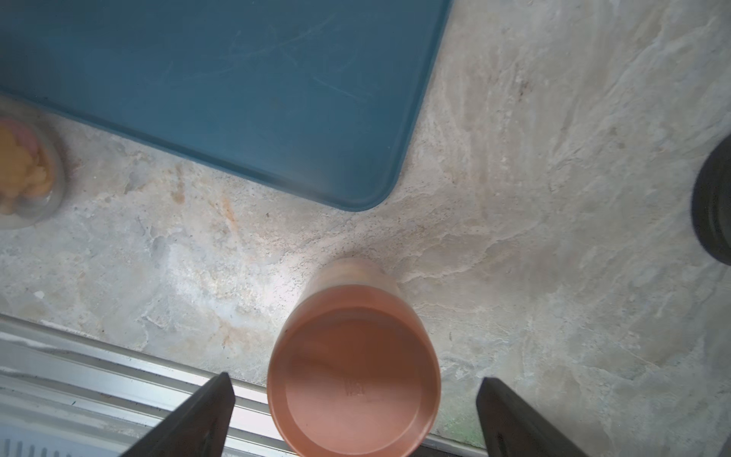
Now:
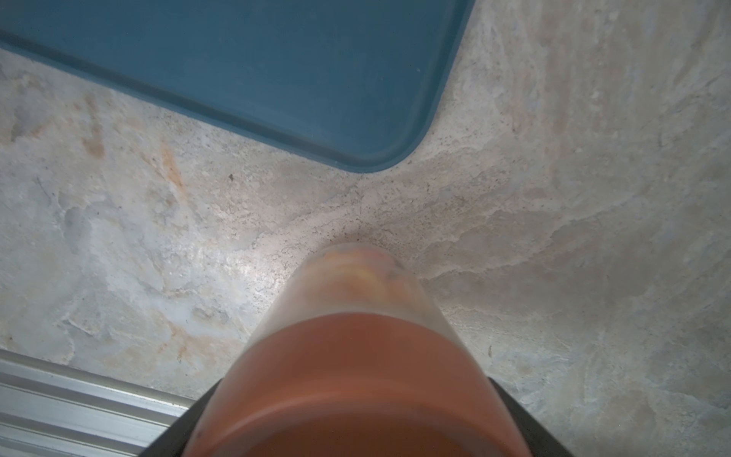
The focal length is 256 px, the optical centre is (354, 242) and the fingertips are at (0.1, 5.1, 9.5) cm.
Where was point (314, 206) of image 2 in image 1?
[322, 233]
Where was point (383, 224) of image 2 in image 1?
[370, 244]
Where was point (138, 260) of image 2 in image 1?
[200, 272]
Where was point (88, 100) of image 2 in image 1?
[177, 168]
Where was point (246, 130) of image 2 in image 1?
[279, 185]
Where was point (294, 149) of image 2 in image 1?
[308, 196]
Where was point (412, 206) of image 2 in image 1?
[389, 232]
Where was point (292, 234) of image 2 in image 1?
[307, 252]
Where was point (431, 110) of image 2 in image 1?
[398, 171]
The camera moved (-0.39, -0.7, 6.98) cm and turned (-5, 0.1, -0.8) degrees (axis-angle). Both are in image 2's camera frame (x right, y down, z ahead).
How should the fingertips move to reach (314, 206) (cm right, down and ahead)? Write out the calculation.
Match in image 1: (322, 233)
Lens distortion: small
With the camera's turn undone = (322, 233) rotated by (5, -0.1, 0.8) degrees = (322, 210)
Disparity in x = 322 - 314 = 8 px, too small to triangulate
Depth ≈ 15.0 cm
Right of the camera = (x - centre x) × depth / focal length = (314 - 354) × 15.0 / 256 = -2.3 cm
Down from the camera = (y - centre y) × depth / focal length = (206 - 242) × 15.0 / 256 = -2.1 cm
Offset = (right, down, depth) - fingertips = (-2.3, -2.1, 15.0) - (0.1, 5.1, 9.5) = (-2.4, -7.2, 5.5) cm
Between the fingers? no
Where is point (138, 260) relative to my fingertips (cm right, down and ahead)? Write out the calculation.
Match in image 1: (200, 272)
Lens distortion: small
With the camera's turn undone = (200, 272) rotated by (5, -0.1, 0.8) degrees = (200, 247)
Disparity in x = 200 - 138 = 62 px
Pixels from centre = 200 - 354 = -154 px
Depth = (focal length × move right - pixels from centre × move ahead) / disparity = (256 × (-0.39) - (-154) × 6.98) / 62 = (-99.84 - (-1074.92)) / 62 = 975.08 / 62 = 15.7 cm
Right of the camera = (x - centre x) × depth / focal length = (138 - 354) × 15.7 / 256 = -13.2 cm
Down from the camera = (y - centre y) × depth / focal length = (260 - 242) × 15.7 / 256 = 1.1 cm
Offset = (right, down, depth) - fingertips = (-13.2, 1.1, 15.7) - (0.1, 5.1, 9.5) = (-13.3, -4.0, 6.2) cm
Between the fingers? no
